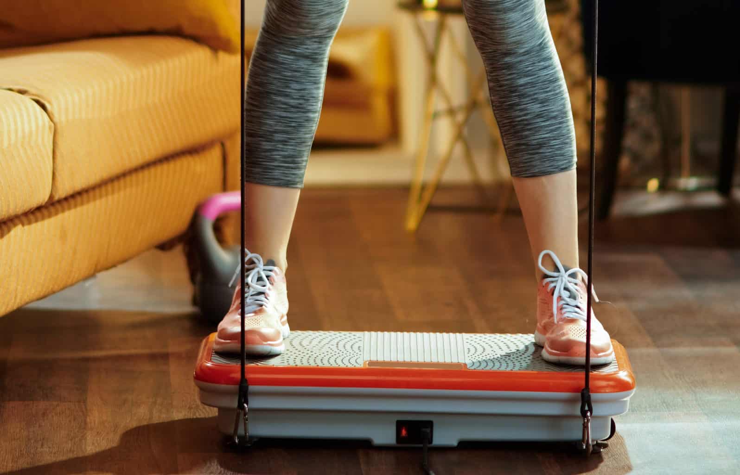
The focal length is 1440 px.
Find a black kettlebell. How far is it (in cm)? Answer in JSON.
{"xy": [214, 257], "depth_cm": 215.1}
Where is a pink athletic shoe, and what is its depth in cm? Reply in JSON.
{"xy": [567, 318], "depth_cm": 175.7}
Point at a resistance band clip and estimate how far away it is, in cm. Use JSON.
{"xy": [586, 420], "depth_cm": 166.9}
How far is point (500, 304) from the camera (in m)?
2.33
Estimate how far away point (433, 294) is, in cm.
239.0
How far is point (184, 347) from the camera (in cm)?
209.7
